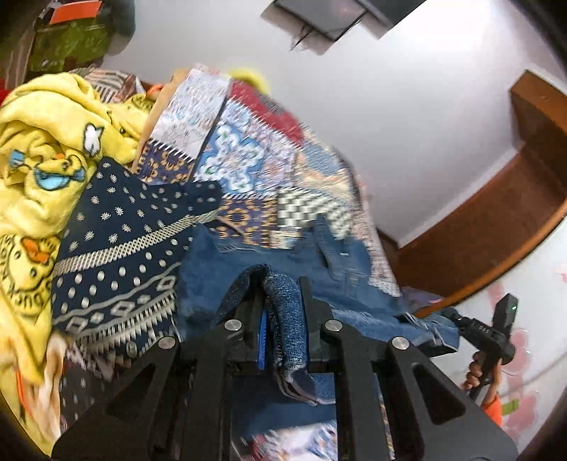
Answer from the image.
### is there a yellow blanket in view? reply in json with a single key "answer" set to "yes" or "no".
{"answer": "yes"}

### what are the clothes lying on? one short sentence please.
they're lying on a bed with a patchwork-patterned cover.

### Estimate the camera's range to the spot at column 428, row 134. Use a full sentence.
Seen from the camera, the spot at column 428, row 134 lies at a depth of 124.0 centimeters.

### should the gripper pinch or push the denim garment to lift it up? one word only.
pinch

